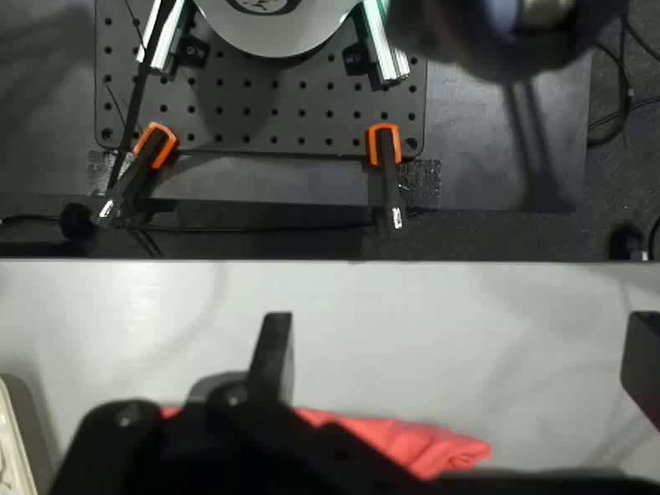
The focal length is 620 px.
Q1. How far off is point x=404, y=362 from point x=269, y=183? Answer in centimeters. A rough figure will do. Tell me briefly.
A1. A string stretched from point x=269, y=183 to point x=404, y=362 would measure 24 cm.

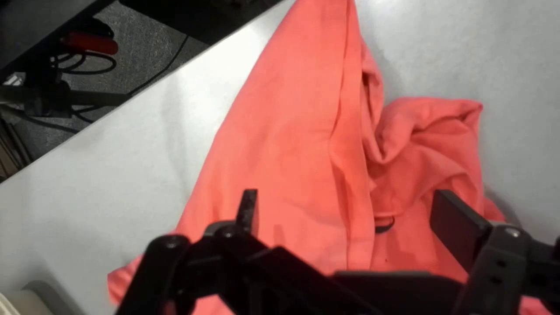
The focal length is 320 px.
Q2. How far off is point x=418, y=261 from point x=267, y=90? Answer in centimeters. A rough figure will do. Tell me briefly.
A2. A string stretched from point x=267, y=90 to point x=418, y=261 would measure 18 cm.

